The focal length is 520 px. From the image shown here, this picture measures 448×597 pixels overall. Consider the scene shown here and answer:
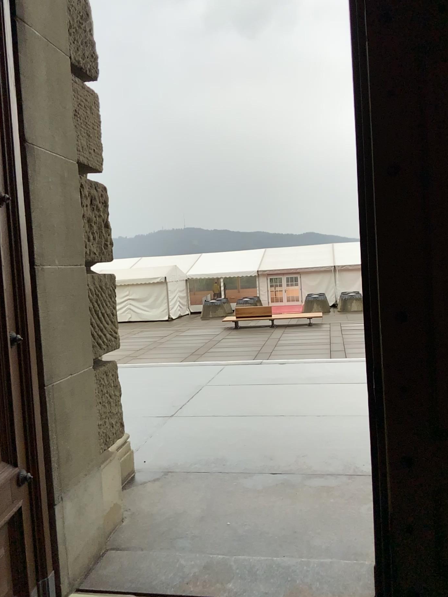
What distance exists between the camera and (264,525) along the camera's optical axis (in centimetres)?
283

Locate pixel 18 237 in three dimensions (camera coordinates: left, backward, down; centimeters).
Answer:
(79, -200, -23)

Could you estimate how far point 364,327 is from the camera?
196 cm

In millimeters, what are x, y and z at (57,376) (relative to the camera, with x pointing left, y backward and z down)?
(726, -2277, 340)

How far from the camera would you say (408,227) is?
1.83 meters

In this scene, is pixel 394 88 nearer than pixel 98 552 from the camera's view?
Yes

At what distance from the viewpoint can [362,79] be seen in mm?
1866

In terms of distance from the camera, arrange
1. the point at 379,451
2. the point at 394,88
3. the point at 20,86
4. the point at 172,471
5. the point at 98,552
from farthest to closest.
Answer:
the point at 172,471
the point at 98,552
the point at 20,86
the point at 379,451
the point at 394,88

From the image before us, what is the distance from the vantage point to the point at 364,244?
190 cm

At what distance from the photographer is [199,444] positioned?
4167 mm

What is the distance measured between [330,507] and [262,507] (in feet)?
1.28

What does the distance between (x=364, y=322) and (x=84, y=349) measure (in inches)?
54.1

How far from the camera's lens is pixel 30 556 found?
2001 millimetres

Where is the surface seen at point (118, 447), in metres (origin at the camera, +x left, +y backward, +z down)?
(0.64, -3.18, 0.91)

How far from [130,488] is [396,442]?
6.88 ft

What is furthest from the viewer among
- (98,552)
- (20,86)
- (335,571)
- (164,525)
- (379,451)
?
(164,525)

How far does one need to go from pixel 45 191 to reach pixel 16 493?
3.99 ft

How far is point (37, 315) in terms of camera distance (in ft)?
6.92

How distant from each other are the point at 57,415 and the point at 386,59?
191cm

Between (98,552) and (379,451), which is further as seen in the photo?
(98,552)

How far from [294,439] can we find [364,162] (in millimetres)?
2713

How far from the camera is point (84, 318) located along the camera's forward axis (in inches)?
102
